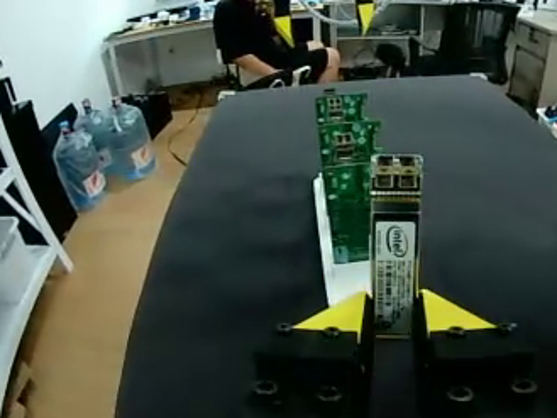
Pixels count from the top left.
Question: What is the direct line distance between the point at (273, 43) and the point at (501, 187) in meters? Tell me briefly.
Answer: approx 1.68 m

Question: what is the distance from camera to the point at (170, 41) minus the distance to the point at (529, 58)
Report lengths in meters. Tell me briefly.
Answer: The point at (170, 41) is farther by 1.55 m.

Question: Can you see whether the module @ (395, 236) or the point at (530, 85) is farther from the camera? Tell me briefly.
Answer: That would be the point at (530, 85).

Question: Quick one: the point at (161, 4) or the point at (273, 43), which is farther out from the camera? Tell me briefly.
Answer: It would be the point at (161, 4).

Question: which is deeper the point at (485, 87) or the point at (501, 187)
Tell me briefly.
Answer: Farther: the point at (485, 87)

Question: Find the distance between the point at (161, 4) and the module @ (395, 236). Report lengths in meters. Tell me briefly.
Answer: They're about 3.74 m apart.

